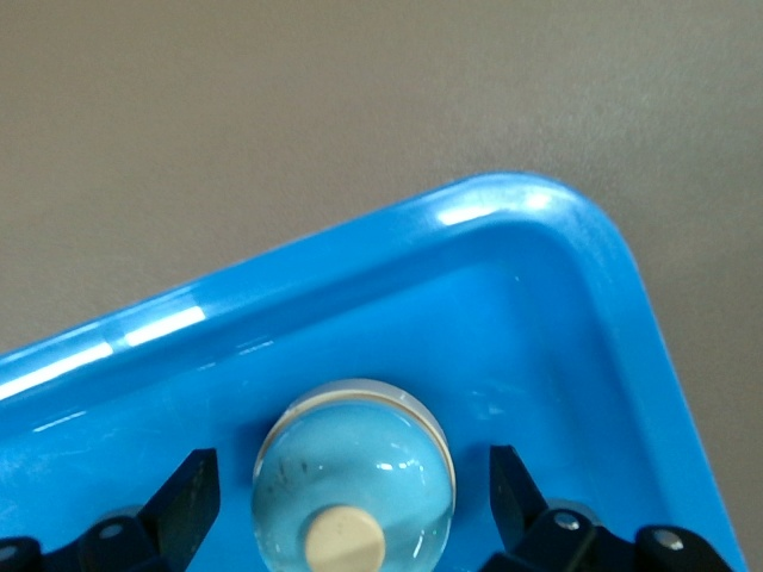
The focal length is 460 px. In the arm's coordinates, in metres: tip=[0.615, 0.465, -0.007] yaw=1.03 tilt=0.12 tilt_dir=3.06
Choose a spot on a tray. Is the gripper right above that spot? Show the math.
Tray: pixel (485, 294)
Where the gripper would land: (353, 455)
Offset right in the image ~ 0.045 m
Offset up in the image ~ 0.057 m
Image right, in the arm's axes = (cos(yaw), sin(yaw)) = (cos(1.03), sin(1.03)) = (0.515, 0.857)
Image up, in the arm's axes = (-sin(yaw), cos(yaw)) = (-0.857, 0.515)
Move = offset right * image right + offset up * image up = 0.045 * (0.515, 0.857) + 0.057 * (-0.857, 0.515) = (-0.026, 0.068) m
New position = tip + move = (0.615, 0.465) + (-0.026, 0.068) = (0.589, 0.533) m
Distance to move = sqrt((-0.026)**2 + 0.068**2) = 0.073 m
Lined up (within 0.02 m)? 0.073 >= 0.02, so no
